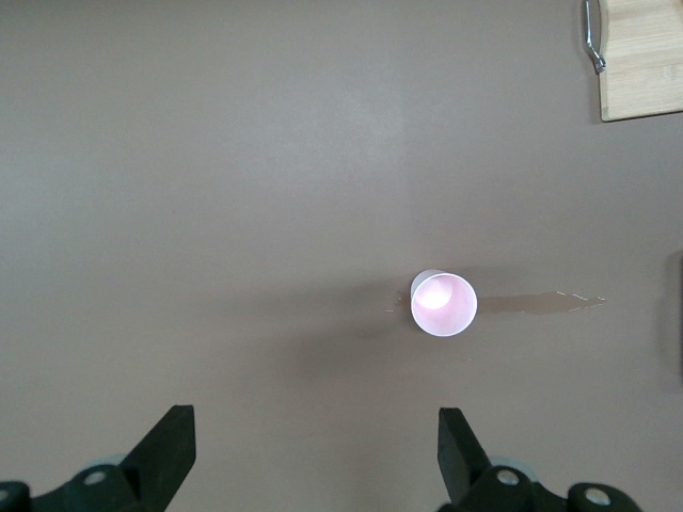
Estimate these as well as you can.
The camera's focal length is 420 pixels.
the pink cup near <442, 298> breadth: 8.1 centimeters
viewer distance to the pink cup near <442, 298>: 54.6 centimeters
